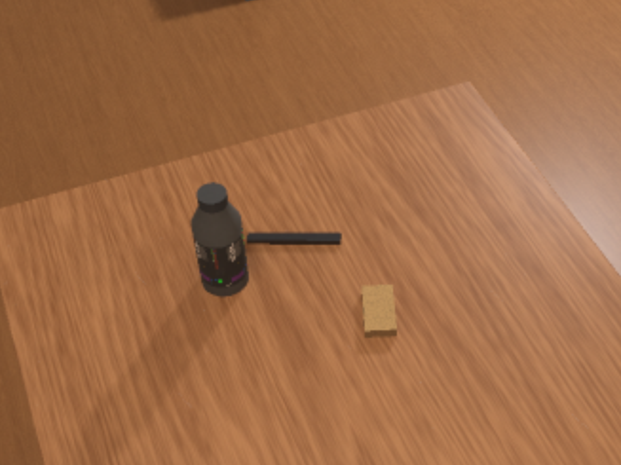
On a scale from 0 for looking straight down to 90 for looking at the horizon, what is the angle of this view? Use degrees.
44
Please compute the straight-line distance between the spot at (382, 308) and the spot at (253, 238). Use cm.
18
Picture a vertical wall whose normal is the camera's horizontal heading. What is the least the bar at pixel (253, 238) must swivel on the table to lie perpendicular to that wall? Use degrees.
85
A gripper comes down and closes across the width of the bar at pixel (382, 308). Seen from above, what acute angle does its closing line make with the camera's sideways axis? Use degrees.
1
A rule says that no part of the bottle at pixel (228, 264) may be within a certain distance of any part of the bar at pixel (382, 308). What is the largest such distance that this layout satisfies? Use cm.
12
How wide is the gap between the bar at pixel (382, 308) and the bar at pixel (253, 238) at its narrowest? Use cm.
7
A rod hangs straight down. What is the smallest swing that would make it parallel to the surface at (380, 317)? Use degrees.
90
